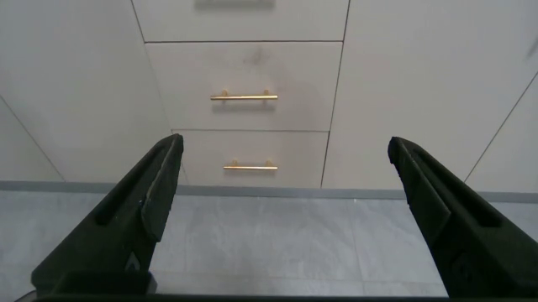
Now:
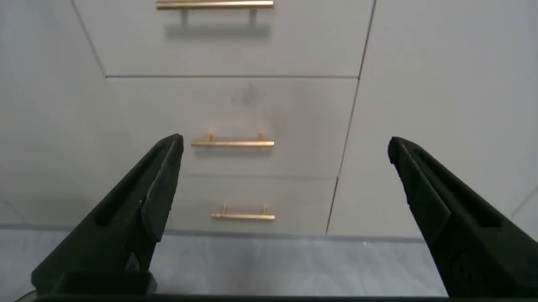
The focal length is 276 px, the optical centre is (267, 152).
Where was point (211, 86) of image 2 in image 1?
[228, 50]
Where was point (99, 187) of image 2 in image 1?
[130, 144]
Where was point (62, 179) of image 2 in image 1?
[99, 136]
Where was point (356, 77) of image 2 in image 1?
[340, 41]
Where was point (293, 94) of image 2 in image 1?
[292, 55]
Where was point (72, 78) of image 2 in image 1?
[119, 44]
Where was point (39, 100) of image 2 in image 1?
[90, 63]
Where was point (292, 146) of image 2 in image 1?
[291, 102]
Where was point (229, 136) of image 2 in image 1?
[240, 93]
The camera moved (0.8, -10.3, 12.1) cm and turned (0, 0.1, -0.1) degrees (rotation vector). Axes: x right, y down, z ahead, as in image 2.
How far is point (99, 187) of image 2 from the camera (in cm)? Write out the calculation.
Match in image 1: (130, 144)
Lens distortion: small
Corrected for the turn = (130, 144) rotated by (0, -0.1, 0.1) degrees = (129, 144)
Parallax in y = 144 − 187 = -43 px
Pixels from centre = 144 − 152 = -8 px
Depth = (focal length × move down − pixels from centre × move ahead) ÷ parallax = (276 × (-10.3) − (-8) × 12.1) ÷ (-43) = (-2842.8 − (-96.8)) ÷ (-43) = -2746 ÷ (-43) = 63.9 cm
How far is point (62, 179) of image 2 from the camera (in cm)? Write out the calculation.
Match in image 1: (99, 136)
Lens distortion: small
Corrected for the turn = (99, 136) rotated by (0, -0.1, 0.1) degrees = (98, 136)
Parallax in y = 136 − 179 = -43 px
Pixels from centre = 136 − 152 = -16 px
Depth = (focal length × move down − pixels from centre × move ahead) ÷ parallax = (276 × (-10.3) − (-16) × 12.1) ÷ (-43) = (-2842.8 − (-193.6)) ÷ (-43) = -2649.2 ÷ (-43) = 61.6 cm
